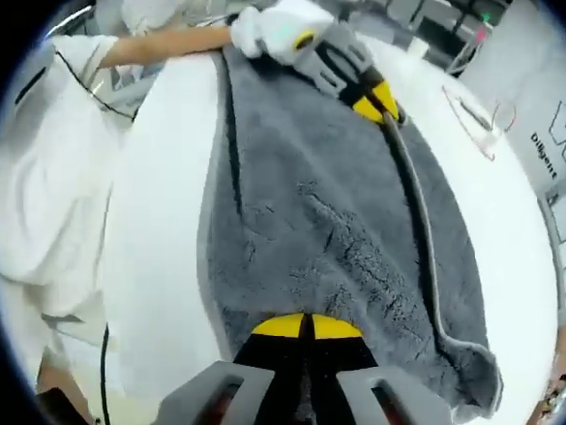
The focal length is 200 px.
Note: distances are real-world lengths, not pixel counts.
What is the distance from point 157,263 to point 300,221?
10.4 centimetres

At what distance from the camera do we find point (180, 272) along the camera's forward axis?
118mm

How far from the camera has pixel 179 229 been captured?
0.13m

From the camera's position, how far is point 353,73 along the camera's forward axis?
17.8cm

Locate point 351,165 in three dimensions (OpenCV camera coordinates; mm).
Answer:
(59, -42, 168)

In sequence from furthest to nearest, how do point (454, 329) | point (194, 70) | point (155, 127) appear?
point (194, 70) → point (155, 127) → point (454, 329)

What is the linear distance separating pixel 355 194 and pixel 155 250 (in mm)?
157

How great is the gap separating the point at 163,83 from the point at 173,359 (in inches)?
12.04

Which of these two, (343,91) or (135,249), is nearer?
(135,249)

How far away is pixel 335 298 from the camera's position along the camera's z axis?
0.12 m

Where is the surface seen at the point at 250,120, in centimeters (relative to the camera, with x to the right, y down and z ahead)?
(-2.9, -7.9, 16.2)

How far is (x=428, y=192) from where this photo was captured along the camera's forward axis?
0.17 meters

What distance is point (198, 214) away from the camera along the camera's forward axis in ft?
0.44

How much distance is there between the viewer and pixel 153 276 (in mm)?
114

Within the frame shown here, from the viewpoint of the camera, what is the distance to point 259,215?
134 mm

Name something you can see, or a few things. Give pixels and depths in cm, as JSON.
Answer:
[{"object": "grey fleecy towel", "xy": [317, 222], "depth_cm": 13.8}, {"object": "white table", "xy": [159, 222], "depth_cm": 13.1}]

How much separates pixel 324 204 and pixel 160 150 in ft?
0.50

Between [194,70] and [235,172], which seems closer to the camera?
[235,172]
